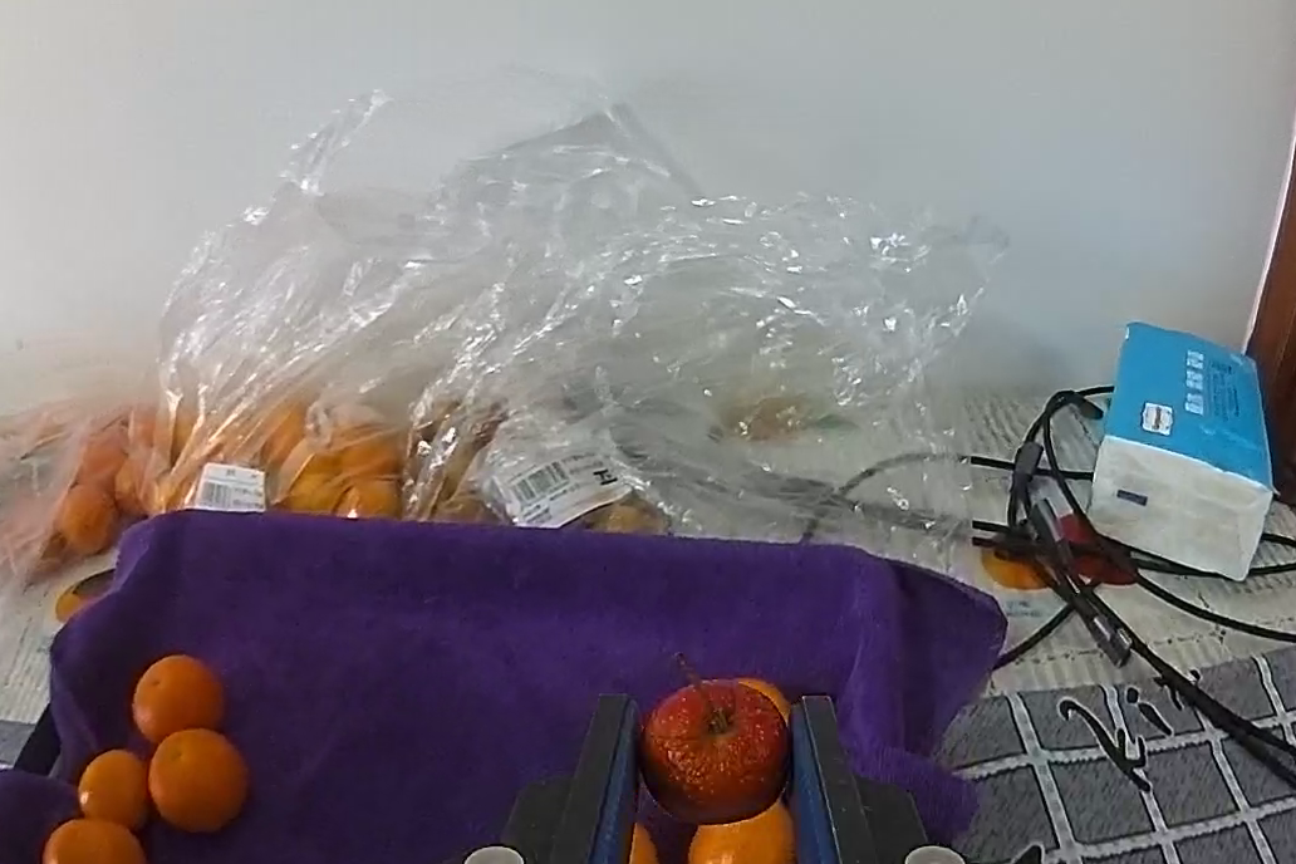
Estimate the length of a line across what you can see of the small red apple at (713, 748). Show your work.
True size ≈ 2.2 cm
Endpoints: (713, 681), (713, 823)
Apparent size = 823 − 681 = 142 px
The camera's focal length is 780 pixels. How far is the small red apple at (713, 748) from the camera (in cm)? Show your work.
Depth = focal length × true size / apparent size = 780 × 2.2 / 142 = 12.1 cm
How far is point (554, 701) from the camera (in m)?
0.277
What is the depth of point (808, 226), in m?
0.300
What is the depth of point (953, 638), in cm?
28.0
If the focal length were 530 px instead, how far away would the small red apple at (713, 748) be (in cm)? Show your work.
Depth = focal length × true size / apparent size = 530 × 2.2 / 142 = 8.2 cm
